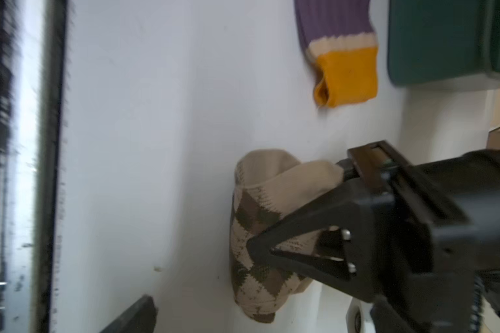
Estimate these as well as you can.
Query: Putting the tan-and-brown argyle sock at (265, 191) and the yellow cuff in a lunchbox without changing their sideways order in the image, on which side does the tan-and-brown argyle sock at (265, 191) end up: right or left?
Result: left
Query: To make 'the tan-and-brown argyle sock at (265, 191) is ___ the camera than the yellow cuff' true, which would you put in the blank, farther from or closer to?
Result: closer to
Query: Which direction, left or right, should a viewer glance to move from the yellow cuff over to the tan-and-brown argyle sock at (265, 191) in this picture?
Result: left
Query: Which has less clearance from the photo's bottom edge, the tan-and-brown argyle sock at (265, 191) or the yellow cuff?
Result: the tan-and-brown argyle sock
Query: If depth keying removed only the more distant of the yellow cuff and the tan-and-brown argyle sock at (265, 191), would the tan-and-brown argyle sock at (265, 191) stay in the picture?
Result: yes
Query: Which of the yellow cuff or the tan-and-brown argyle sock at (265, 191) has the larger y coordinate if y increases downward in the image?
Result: the tan-and-brown argyle sock
